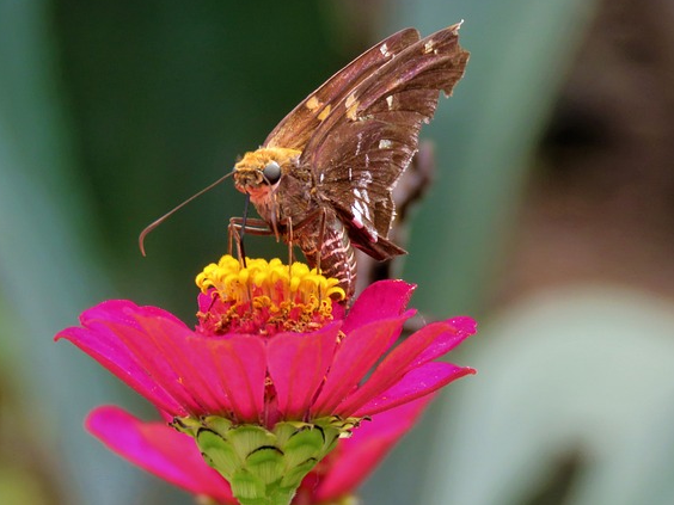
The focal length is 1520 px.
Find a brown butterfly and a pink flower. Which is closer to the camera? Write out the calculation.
Brown butterfly: at (349, 152), depth ≈ 17.6 cm
Pink flower: at (275, 346), depth ≈ 14.7 cm
Comparison: 14.7 < 17.6
Closer: pink flower
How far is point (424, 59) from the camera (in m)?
0.17
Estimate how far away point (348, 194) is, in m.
0.18
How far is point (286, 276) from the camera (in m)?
0.17
